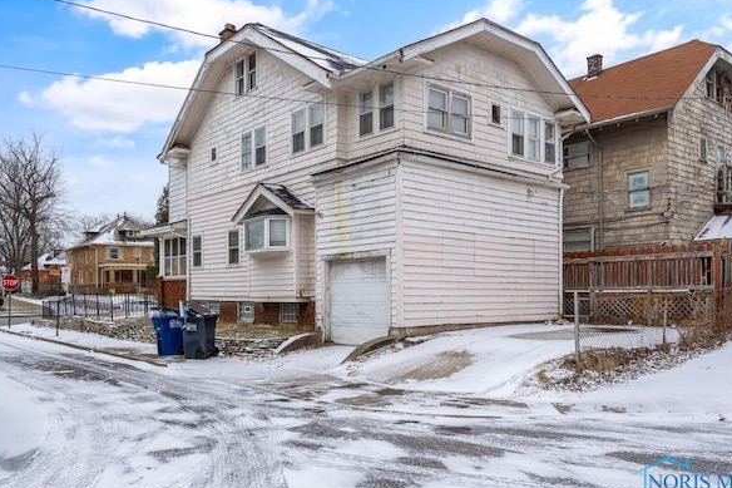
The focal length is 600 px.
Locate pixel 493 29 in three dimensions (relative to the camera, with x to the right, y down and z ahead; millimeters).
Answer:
(3370, -5673, 15774)

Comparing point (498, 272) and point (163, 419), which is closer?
point (163, 419)

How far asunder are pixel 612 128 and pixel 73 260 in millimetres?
68865

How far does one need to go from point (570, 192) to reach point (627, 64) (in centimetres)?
668

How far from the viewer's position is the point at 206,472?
18.6 ft

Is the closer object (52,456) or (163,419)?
(52,456)

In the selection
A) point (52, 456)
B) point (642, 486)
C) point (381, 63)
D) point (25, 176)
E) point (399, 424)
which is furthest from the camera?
point (25, 176)

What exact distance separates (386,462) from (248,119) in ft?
49.8

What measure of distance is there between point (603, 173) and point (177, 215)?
16063mm

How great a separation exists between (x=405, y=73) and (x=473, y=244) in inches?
177

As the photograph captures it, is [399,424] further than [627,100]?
No

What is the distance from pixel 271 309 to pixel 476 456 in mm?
12254

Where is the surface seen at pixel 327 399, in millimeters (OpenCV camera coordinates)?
(-606, 2468, 9450)

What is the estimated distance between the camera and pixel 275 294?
1712cm

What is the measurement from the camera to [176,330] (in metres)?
15.3

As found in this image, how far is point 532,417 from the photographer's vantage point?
7.90 meters

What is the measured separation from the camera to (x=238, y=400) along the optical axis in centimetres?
942

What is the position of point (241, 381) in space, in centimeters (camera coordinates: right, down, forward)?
(-238, 263, 1140)

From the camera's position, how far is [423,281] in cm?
1374

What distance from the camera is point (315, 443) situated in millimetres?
6655

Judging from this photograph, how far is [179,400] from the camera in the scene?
949 centimetres

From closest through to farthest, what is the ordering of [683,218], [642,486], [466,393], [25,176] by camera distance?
[642,486], [466,393], [683,218], [25,176]

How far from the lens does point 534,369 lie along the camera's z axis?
9903 millimetres
